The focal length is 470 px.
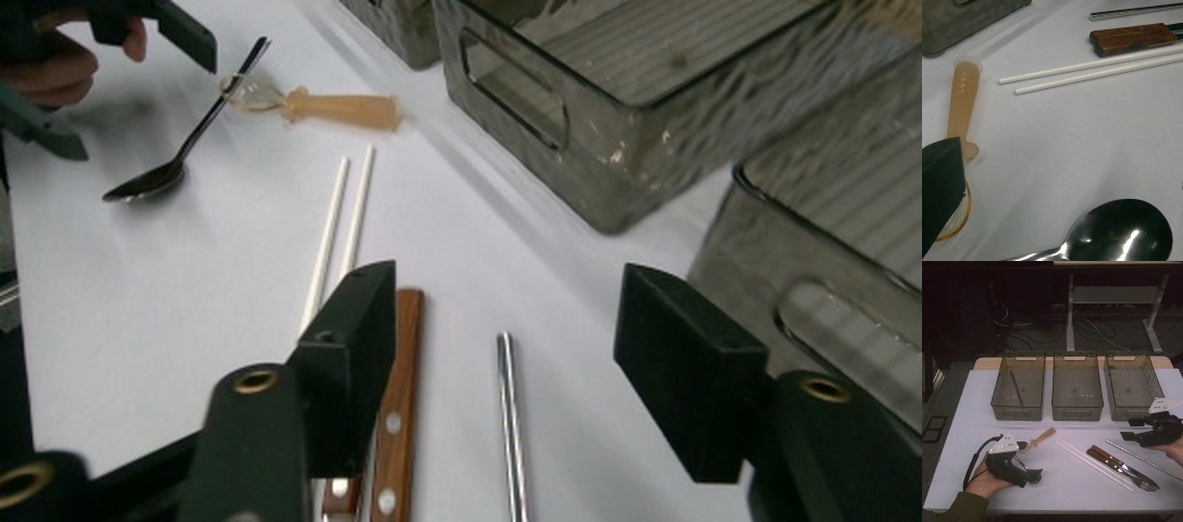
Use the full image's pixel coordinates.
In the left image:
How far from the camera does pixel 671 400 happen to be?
85 millimetres

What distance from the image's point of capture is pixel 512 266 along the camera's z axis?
0.739 feet

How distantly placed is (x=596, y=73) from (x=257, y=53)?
255mm

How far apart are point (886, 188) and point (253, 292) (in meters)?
0.310

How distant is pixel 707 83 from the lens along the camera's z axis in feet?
0.576

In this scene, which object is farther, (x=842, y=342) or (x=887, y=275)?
(x=842, y=342)

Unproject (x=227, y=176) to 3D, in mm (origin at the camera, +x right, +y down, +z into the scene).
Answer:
(-143, -51, 289)

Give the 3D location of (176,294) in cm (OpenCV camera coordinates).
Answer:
(-14.6, 1.7, 24.3)

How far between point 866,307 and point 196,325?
10.32 inches

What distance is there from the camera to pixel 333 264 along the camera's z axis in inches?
9.47

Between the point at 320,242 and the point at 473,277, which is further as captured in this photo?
the point at 320,242

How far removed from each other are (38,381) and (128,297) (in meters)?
0.053

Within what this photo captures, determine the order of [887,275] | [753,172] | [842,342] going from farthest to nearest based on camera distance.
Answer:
[842,342] > [753,172] > [887,275]

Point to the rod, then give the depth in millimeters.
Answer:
[512, 435], 182 millimeters

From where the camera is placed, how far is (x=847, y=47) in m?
0.225

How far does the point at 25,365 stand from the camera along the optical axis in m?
0.254

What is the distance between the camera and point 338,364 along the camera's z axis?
0.235 feet

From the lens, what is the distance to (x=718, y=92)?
0.185m
